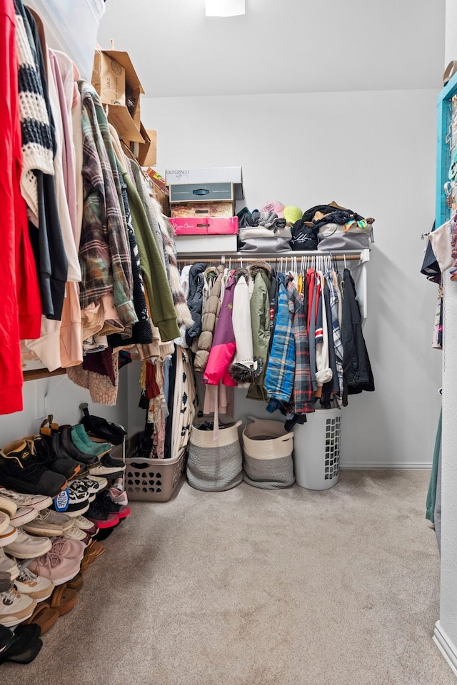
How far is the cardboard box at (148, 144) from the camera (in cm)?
192.2
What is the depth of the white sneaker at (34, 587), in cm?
134.9
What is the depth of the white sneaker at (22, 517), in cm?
126.2
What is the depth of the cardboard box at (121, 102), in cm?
153.3
